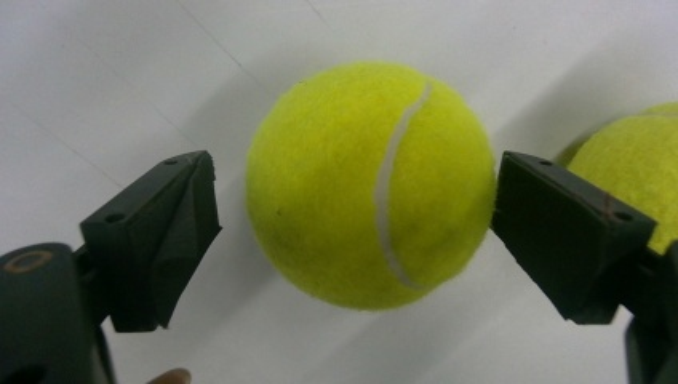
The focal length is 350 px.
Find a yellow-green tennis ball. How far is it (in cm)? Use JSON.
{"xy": [370, 172], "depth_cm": 7.1}
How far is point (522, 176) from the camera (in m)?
0.09
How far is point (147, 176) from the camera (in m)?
0.08
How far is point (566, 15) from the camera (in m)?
0.12
